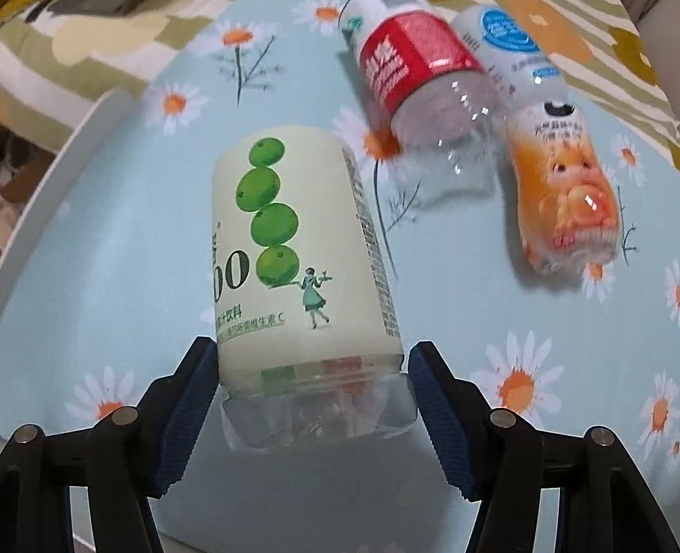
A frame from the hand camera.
Question: Next, the distance between the point at (379,99) and the green-label cup near (298,269). [cm]
It may not be in the frame, in which case answer 'unknown'.
Answer: 12.6 cm

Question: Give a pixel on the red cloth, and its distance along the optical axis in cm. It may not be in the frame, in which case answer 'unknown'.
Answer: unknown

Question: Where in the image do you see an orange cup, and how far from the camera (in cm)? It may not be in the frame, in which case answer 'unknown'.
Answer: (564,192), 14.7 cm

Question: How far is the daisy cloth near (112,257) to the point at (405,434)? [cm]
It may not be in the frame, in which case answer 'unknown'.
Answer: 16.5 cm

